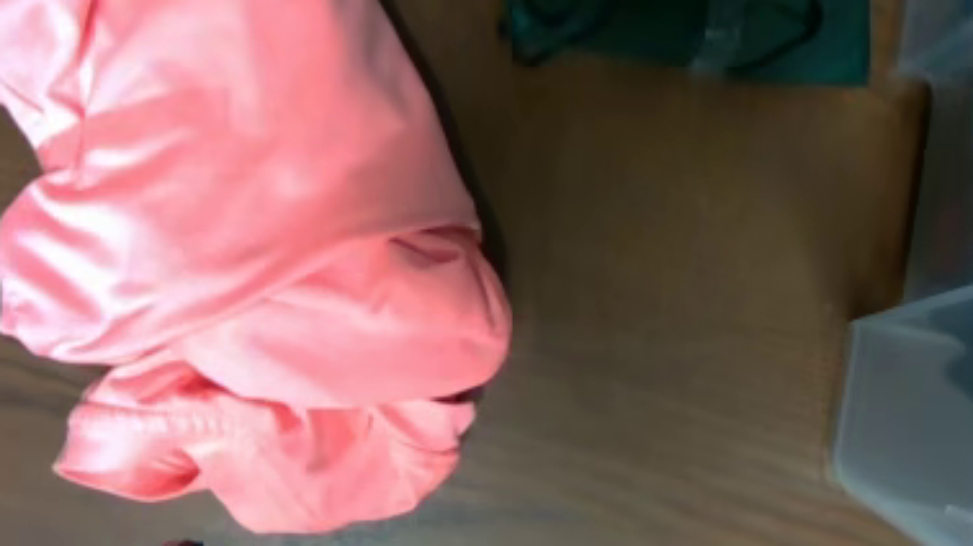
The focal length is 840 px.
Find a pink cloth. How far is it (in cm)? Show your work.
Pixel: (235, 230)
Opposite edges: (0, 220), (437, 123)
Size in the image = sqrt((437 - 0)^2 + (220 - 123)^2) = 448 px
Actual size: about 13.1 cm
Distance = focal length * actual size / size in the image = 840 * 13.1 / 448 = 24.6 cm
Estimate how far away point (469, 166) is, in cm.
31.1
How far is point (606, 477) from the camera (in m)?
0.311
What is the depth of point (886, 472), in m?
0.285
